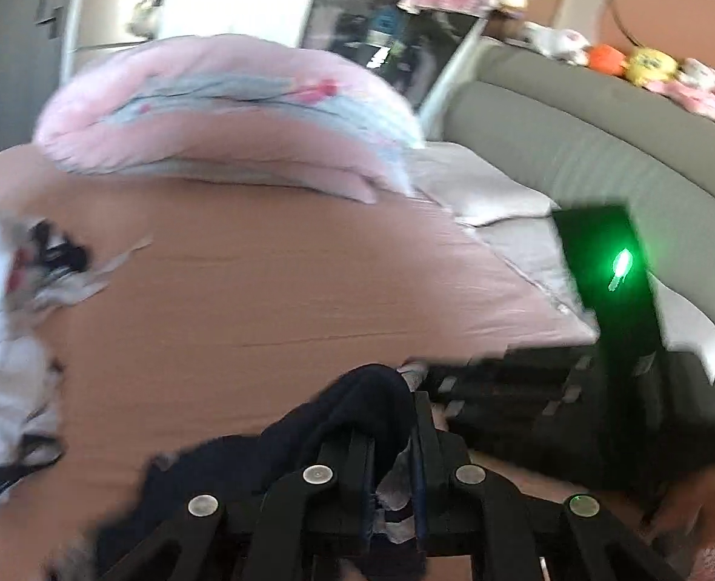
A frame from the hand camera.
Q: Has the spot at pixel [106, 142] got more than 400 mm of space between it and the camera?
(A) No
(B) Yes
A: B
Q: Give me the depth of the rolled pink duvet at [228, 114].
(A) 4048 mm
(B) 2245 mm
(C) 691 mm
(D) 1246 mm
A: C
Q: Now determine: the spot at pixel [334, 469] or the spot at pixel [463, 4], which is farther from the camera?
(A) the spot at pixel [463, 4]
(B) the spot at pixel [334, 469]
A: A
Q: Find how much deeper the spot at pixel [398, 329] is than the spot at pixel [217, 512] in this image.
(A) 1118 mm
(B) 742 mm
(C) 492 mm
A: C
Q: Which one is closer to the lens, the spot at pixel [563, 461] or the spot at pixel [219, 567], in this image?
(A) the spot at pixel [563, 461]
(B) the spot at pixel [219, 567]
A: B
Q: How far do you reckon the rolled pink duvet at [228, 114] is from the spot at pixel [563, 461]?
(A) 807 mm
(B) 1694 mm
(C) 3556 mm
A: A
